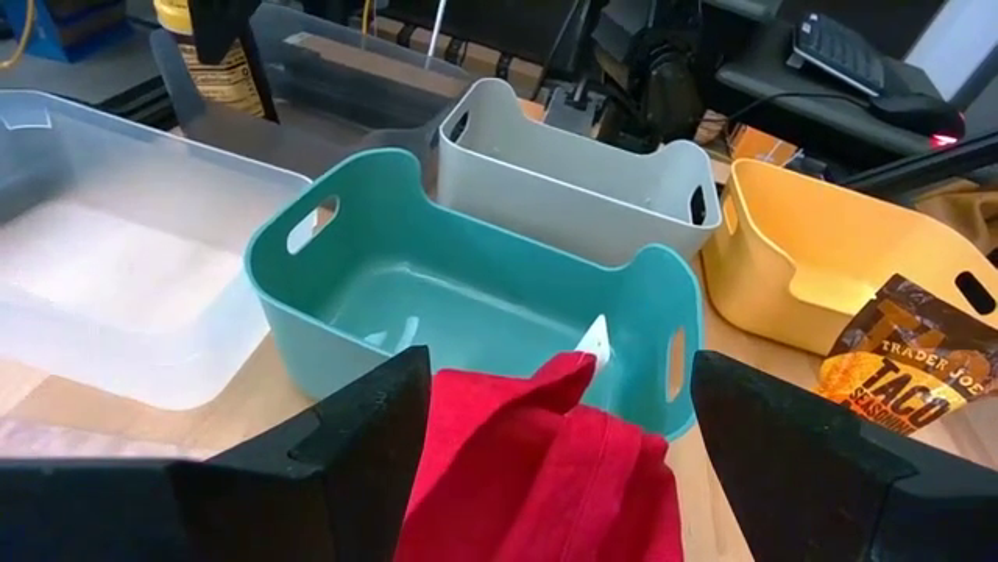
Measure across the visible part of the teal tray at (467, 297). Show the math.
Physical size ≈ 21.2 cm
Edges: (243, 261), (702, 313)
Size in pixels = √((702 − 243)² + (313 − 261)²) = 462 px
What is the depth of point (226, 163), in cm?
27.7
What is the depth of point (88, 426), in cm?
21.8
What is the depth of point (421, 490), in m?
0.166
